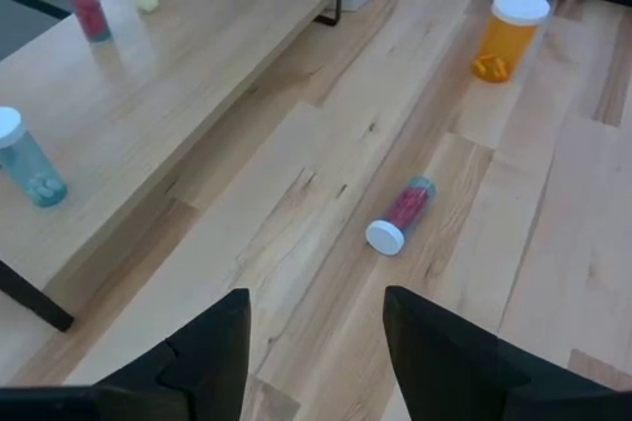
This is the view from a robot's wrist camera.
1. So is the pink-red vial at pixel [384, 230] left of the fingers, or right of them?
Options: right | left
right
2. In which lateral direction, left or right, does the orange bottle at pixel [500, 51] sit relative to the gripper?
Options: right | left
right
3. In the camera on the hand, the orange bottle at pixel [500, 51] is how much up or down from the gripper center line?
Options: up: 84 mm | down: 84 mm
up: 84 mm
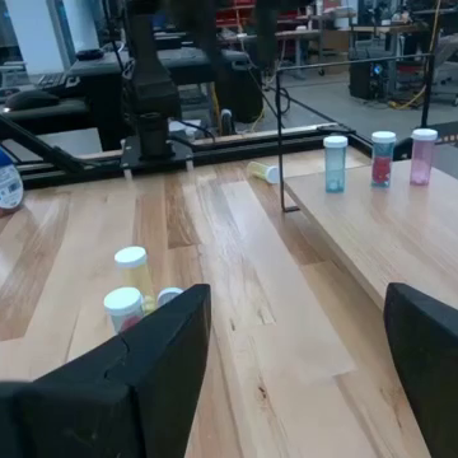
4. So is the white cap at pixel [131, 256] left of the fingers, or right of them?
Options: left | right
left
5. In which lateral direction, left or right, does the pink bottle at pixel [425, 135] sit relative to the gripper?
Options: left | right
right
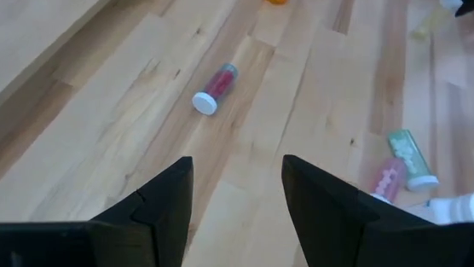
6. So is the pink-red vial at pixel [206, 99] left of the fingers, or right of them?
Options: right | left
left
